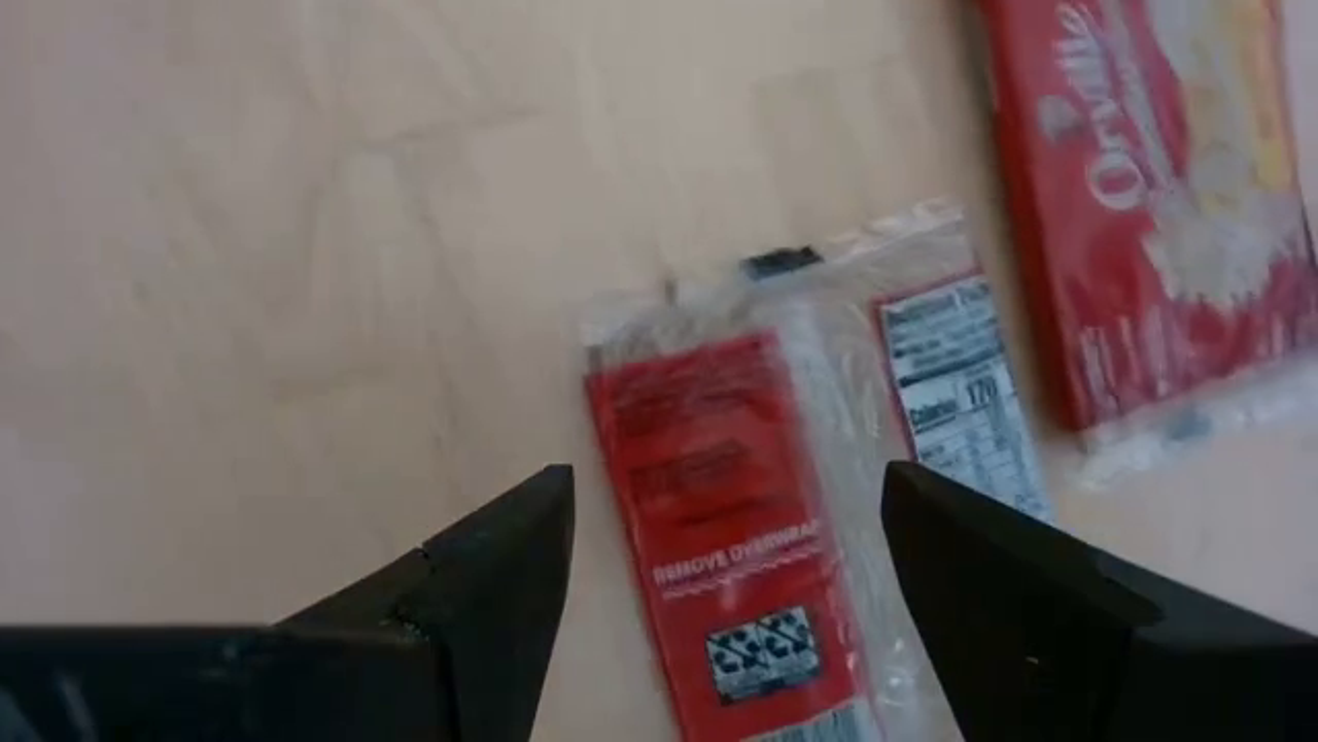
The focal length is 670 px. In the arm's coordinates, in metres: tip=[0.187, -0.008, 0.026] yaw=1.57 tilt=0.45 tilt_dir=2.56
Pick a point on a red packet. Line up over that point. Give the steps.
Red packet: at (711, 473)
Spot straight below the gripper: (682, 466)
Error right in the picture ≈ 0.006 m
Error up in the picture ≈ -0.001 m
Picture right, in the arm's axes = (cos(yaw), sin(yaw)) = (cos(1.57), sin(1.57)) = (0.001, 1.000)
Picture up, in the arm's axes = (-sin(yaw), cos(yaw)) = (-1.000, 0.001)
Move = error right × picture right + error up × picture up = 0.006 × (0.001, 1.000) + (-0.001) × (-1.000, 0.001) = (0.001, 0.006) m
New position = tip + move = (0.187, -0.008) + (0.001, 0.006) = (0.188, -0.002) m
Distance to move = √(0.001² + 0.006²) = 0.006 m
Lined up to begin with (within 0.02 m)? 0.006 < 0.02, so yes
